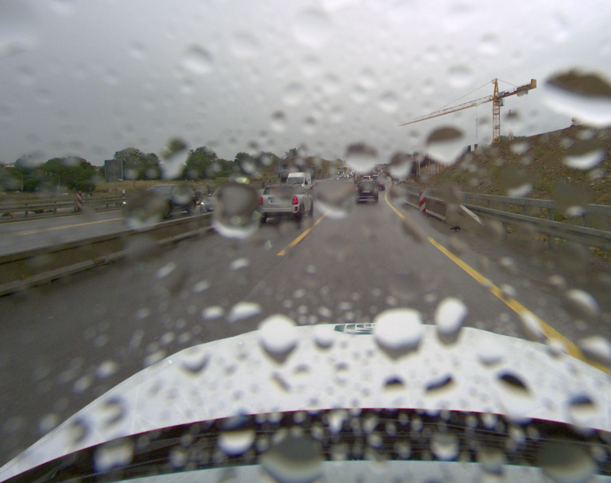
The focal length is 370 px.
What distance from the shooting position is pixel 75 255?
24.6 ft

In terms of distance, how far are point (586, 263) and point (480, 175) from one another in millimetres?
23342

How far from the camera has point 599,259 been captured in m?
7.11

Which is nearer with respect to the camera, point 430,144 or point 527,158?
point 430,144

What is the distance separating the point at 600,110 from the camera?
79.6ft

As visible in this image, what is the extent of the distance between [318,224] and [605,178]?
38.9 feet

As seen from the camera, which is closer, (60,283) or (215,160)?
(60,283)

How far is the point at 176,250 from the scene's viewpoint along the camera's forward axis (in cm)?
959

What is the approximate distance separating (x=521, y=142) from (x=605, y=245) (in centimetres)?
2821

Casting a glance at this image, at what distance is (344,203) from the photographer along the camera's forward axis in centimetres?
2616

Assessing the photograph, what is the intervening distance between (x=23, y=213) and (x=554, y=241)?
2720 cm

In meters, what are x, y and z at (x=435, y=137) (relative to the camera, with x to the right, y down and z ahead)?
(5.81, -4.48, 15.27)

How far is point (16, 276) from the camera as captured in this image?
21.0ft

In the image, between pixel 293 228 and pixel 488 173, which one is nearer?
pixel 293 228

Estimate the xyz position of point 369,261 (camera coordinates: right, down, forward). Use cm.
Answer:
(129, 38, 723)

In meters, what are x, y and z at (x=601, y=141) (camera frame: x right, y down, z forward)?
(15.64, -5.08, 16.95)

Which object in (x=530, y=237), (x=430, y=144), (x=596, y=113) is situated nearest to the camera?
(x=530, y=237)

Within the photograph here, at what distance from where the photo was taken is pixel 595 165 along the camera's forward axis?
1479cm

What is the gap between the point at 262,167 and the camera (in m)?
14.2

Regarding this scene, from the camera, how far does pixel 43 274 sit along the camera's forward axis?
269 inches

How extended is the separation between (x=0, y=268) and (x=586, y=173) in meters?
19.7

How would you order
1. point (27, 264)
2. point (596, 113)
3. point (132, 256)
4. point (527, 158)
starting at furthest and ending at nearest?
point (596, 113) → point (527, 158) → point (132, 256) → point (27, 264)

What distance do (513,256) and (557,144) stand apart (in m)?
19.4
